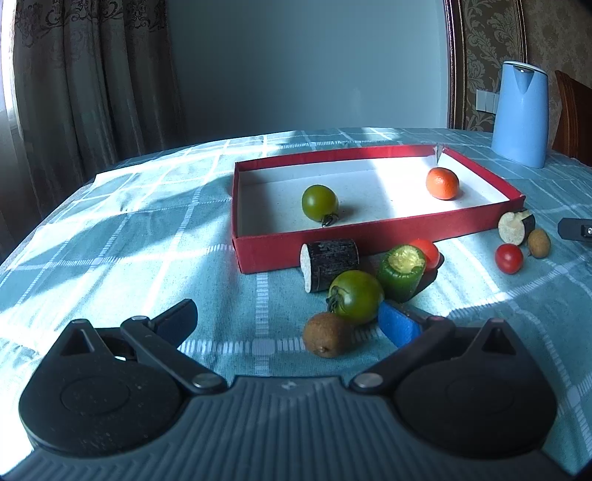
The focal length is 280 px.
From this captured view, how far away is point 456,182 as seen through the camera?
0.279 m

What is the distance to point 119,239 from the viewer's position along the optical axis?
27.3 centimetres

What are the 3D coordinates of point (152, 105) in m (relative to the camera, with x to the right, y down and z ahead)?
(-0.597, -0.568, 1.011)

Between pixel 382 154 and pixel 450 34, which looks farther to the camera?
pixel 450 34

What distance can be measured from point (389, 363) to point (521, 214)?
248 millimetres

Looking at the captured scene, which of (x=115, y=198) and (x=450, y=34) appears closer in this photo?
(x=115, y=198)

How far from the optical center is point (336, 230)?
0.198 m

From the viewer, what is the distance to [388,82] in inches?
38.19

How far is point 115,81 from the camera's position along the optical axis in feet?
2.406

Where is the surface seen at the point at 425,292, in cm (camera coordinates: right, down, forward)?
(10.0, 4.2, 18.1)

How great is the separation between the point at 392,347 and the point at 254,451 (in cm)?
12.7

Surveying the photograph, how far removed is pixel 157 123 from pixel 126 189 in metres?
0.831

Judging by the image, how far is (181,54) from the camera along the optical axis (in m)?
1.028

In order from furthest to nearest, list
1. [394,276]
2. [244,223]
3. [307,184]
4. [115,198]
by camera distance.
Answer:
[115,198], [307,184], [244,223], [394,276]

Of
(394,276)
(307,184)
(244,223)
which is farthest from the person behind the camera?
(307,184)

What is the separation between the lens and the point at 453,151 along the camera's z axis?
35.4 centimetres

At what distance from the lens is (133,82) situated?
89.9 centimetres

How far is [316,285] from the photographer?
0.587 ft

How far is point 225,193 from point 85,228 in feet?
0.683

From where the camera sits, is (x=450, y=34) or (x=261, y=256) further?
(x=450, y=34)

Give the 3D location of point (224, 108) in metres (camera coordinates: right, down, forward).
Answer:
(-0.297, -0.580, 1.153)

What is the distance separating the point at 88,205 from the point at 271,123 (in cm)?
94.3

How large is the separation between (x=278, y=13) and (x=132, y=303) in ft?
3.984
